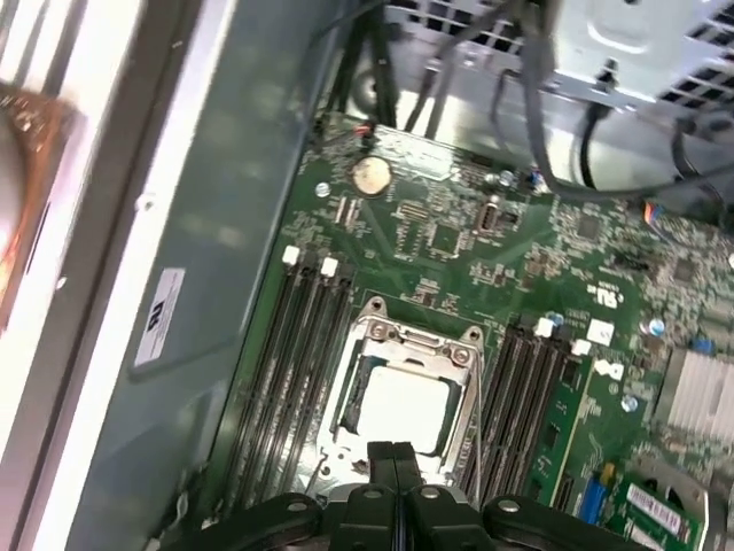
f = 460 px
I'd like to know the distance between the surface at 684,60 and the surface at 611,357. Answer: 15.4 cm
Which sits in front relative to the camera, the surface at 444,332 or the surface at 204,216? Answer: the surface at 204,216
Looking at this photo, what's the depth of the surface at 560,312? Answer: 24.9 cm
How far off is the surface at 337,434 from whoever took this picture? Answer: 24.1 cm
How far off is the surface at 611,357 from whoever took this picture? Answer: 24.8 cm
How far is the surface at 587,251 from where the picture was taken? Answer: 25.0 cm
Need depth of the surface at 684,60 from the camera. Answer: 22.1 cm
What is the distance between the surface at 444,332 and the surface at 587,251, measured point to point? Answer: 9.1 cm
